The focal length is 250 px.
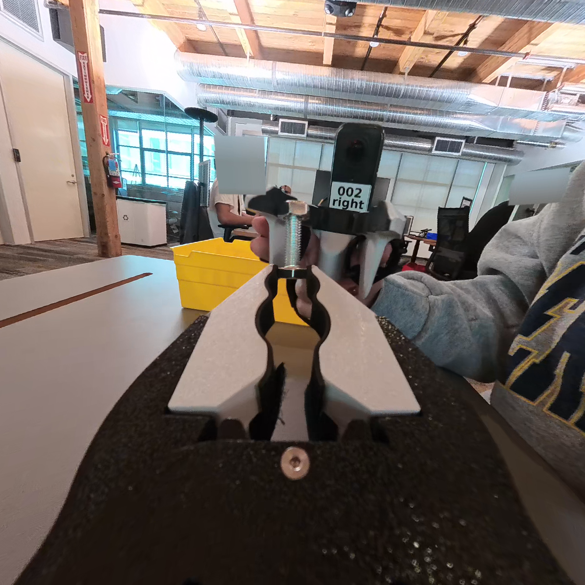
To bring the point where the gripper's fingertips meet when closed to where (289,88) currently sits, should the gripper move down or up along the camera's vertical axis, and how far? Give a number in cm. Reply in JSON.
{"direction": "up", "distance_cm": 337.1}

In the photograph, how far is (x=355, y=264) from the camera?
0.20 m

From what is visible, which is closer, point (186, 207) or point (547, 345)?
point (547, 345)

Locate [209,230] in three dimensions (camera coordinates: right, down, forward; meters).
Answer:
(-0.665, -0.497, 1.965)

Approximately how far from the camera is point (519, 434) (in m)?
0.23

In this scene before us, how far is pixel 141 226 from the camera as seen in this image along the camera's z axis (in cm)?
400.2

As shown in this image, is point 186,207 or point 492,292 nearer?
point 492,292

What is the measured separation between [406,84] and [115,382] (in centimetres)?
518.2

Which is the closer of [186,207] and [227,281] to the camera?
[227,281]

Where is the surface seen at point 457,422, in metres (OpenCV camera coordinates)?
(0.041, 0.032, 0.061)

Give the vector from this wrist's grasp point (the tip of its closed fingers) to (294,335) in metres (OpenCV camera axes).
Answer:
(0.003, 0.081, 0.221)

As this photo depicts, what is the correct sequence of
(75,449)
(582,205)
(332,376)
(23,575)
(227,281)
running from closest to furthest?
(23,575) < (332,376) < (75,449) < (582,205) < (227,281)

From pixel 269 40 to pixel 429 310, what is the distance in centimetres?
545.8

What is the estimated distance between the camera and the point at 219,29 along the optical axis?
3778 millimetres

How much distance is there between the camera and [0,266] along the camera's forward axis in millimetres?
2397

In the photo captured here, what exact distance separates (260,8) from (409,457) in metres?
5.03

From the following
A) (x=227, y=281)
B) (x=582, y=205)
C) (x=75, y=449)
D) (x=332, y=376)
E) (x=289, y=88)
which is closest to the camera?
(x=332, y=376)

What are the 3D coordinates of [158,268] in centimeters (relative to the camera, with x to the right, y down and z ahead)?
(-34.5, -6.2, 63.4)

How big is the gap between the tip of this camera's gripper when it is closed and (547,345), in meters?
0.26

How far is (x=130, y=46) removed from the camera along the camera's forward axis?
3594 millimetres

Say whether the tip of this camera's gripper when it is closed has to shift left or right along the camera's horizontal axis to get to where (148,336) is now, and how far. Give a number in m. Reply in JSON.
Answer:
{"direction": "left", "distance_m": 0.189}

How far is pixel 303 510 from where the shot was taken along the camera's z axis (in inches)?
1.71

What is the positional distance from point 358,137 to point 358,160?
0.02 metres

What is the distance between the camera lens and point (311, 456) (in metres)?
0.05

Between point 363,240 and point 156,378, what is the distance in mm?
162

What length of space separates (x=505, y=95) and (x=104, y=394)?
574.8 cm

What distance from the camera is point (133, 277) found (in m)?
0.54
